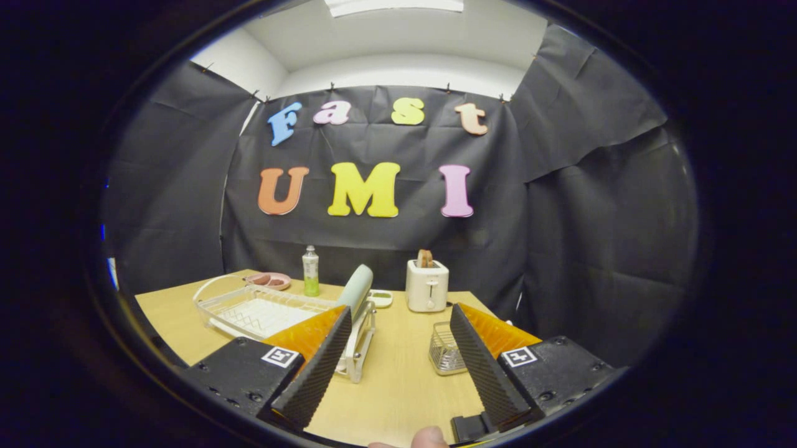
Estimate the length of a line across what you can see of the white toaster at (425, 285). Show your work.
Actual size ≈ 13.2 cm
Opposite edges: (405, 285), (447, 286)
Apparent size = √((447 - 405)² + (286 - 285)²) = 42 px
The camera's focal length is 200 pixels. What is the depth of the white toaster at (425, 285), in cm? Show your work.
Distance from the camera = focal length × actual size / apparent size = 200 × 13.2 / 42 = 62.9 cm
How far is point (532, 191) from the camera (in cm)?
85.9
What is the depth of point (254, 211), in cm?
87.5
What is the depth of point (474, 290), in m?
0.915
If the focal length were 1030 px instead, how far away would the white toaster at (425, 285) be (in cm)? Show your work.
Distance from the camera = focal length × actual size / apparent size = 1030 × 13.2 / 42 = 323.7 cm
